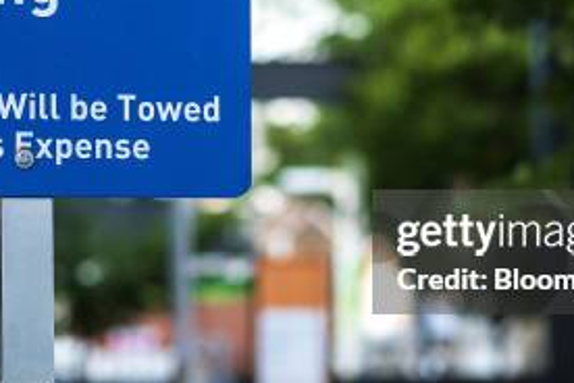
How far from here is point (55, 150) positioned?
15.5 ft

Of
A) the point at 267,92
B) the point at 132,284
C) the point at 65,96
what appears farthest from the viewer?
the point at 132,284

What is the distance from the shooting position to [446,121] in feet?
109

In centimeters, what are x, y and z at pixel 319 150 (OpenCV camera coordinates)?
(50, -63, 3820)

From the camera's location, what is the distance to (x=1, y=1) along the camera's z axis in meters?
4.72

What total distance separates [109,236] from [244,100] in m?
33.4

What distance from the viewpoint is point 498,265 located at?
829cm

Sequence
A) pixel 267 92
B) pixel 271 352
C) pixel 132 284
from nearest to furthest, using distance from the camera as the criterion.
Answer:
pixel 271 352 → pixel 267 92 → pixel 132 284

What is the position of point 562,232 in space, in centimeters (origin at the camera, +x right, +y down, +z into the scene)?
(97, 14, 872)

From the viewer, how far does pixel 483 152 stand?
32940mm

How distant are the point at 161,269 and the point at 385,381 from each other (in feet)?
48.0

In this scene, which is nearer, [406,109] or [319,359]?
[319,359]

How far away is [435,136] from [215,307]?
1891cm

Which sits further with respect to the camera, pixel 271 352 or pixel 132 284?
pixel 132 284

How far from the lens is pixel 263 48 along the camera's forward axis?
32579mm

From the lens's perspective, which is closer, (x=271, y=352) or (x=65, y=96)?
(x=65, y=96)

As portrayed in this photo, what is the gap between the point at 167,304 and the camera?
40938 millimetres

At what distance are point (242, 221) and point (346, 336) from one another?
10.9 feet

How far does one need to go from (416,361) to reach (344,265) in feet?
12.6

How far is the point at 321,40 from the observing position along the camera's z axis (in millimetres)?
33365

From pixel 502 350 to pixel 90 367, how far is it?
789 centimetres

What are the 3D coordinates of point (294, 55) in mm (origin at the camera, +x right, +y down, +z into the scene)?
(98, -1838, 33336)

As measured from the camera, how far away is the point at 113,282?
32876 millimetres
